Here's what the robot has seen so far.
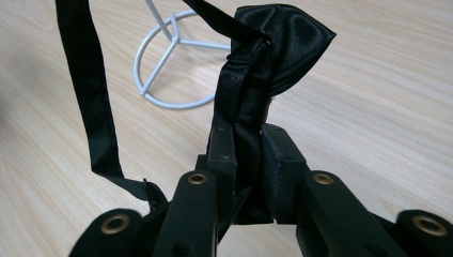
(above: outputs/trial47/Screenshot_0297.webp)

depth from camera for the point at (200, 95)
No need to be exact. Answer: 25 centimeters
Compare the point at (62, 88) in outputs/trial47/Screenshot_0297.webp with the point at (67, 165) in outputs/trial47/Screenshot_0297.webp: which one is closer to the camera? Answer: the point at (67, 165) in outputs/trial47/Screenshot_0297.webp
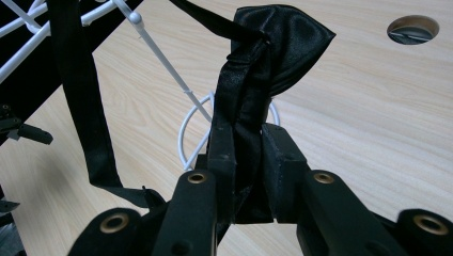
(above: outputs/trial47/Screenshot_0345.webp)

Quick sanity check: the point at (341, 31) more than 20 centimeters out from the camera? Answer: yes
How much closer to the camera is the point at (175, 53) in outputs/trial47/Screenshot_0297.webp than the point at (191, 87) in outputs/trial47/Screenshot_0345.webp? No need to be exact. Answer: 8 centimeters
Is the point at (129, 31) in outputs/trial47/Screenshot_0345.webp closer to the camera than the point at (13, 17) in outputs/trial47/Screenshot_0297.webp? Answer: no
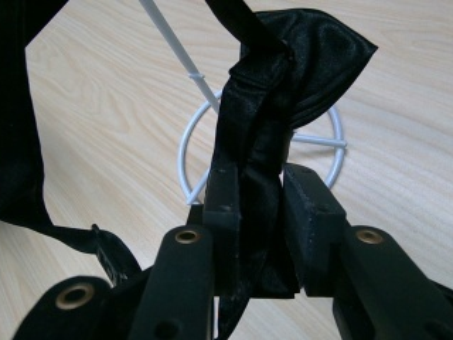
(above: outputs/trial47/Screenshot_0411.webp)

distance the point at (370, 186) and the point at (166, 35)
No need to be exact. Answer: 16 centimeters
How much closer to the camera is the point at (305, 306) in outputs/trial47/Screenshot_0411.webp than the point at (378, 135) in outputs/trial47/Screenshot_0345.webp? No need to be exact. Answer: 4 centimeters
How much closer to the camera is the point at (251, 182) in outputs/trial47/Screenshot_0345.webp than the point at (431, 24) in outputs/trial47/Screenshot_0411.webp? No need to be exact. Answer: 14 centimeters
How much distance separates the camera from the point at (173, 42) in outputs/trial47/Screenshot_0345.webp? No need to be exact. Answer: 43 centimeters
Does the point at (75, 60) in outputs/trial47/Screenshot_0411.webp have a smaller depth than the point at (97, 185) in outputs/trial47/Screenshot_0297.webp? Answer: no
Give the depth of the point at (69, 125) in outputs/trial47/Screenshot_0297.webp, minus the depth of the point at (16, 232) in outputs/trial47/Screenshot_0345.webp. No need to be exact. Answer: -8 centimeters
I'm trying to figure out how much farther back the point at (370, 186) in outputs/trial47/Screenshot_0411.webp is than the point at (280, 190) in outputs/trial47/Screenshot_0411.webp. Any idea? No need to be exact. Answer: 11 centimeters
